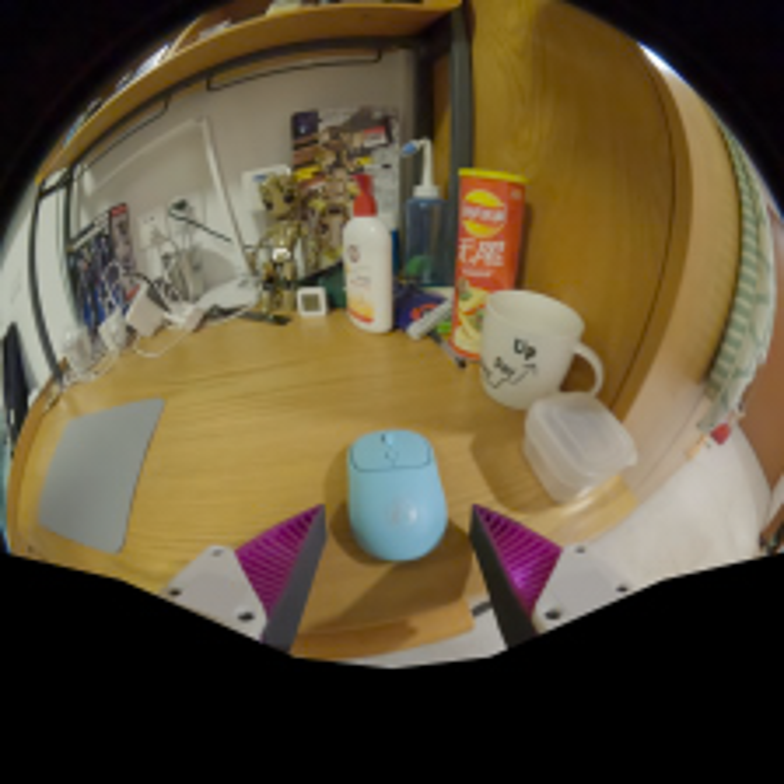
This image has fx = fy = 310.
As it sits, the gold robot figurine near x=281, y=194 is 211mm tall.
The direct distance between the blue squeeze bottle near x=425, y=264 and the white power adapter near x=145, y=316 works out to 529mm.
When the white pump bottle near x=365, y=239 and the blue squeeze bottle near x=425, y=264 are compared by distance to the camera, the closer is the white pump bottle.
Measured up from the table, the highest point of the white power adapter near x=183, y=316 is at 42mm.
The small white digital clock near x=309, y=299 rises 40mm from the table.
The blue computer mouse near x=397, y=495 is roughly 59mm across.
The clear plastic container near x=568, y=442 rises 47mm from the table.
